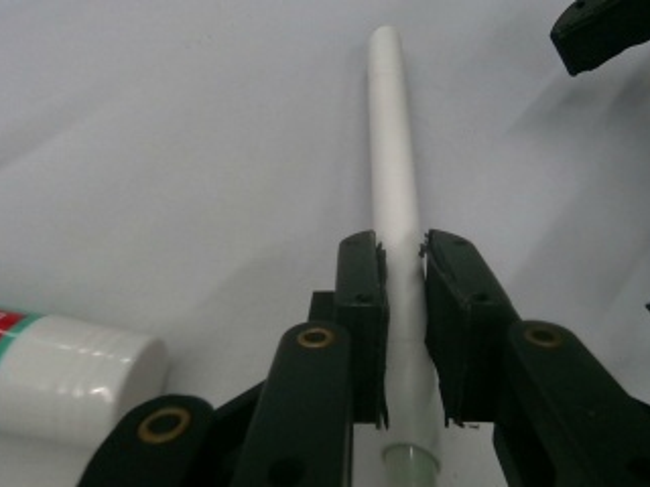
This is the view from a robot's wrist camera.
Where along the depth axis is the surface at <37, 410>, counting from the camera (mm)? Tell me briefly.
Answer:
The range from the camera to the surface at <37, 410> is 94mm.
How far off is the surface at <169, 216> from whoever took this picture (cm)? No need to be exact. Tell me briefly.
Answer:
The estimated depth of the surface at <169, 216> from the camera is 14cm.
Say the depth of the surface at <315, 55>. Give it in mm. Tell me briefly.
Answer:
Looking through the camera, the surface at <315, 55> is about 171mm away.
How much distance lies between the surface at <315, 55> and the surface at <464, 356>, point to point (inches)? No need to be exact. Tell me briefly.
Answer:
distance from the surface at <315, 55> to the surface at <464, 356> is roughly 5in
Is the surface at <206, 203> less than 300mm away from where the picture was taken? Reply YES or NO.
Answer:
YES
